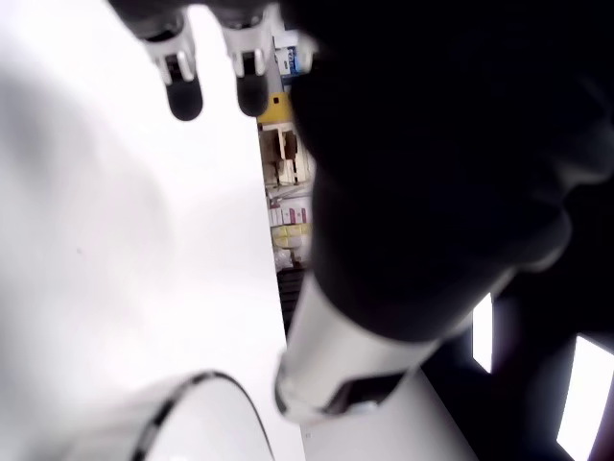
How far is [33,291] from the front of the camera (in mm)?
66

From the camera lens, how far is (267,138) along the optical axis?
284.3 cm

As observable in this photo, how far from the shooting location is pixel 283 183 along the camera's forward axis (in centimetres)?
289.7
